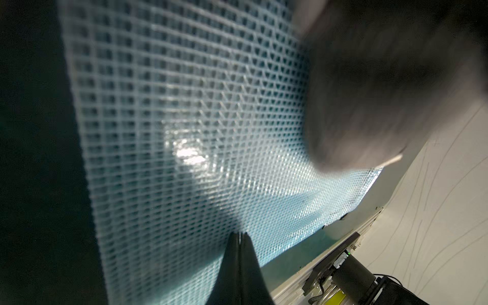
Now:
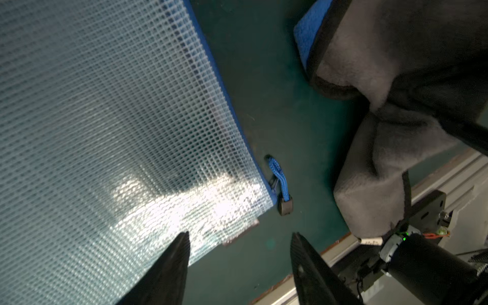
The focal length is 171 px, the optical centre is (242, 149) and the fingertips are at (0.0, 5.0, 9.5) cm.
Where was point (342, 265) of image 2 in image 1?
[318, 267]
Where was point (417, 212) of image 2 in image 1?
[350, 243]
